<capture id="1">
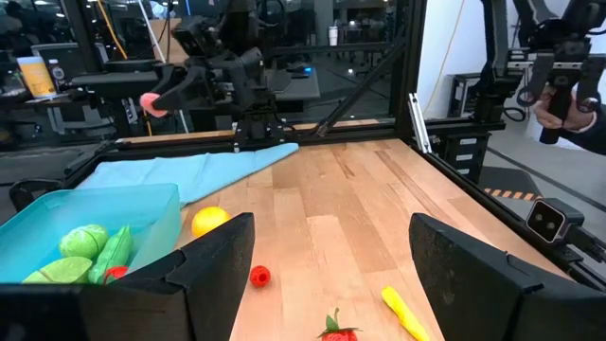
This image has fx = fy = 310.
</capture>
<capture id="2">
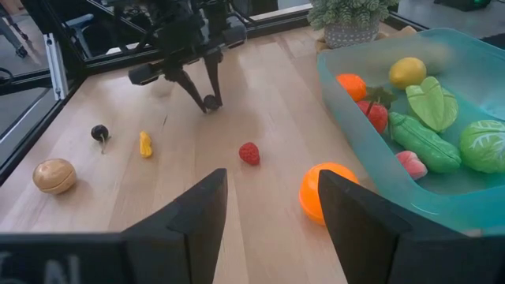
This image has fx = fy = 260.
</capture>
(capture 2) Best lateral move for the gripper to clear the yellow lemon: left.
